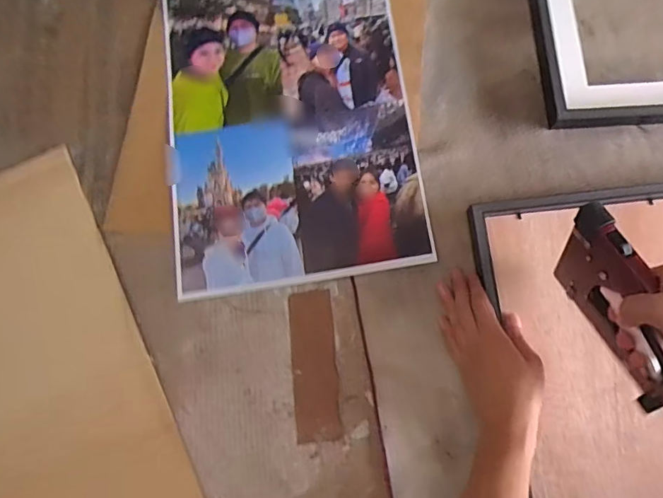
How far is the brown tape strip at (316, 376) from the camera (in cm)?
55.2
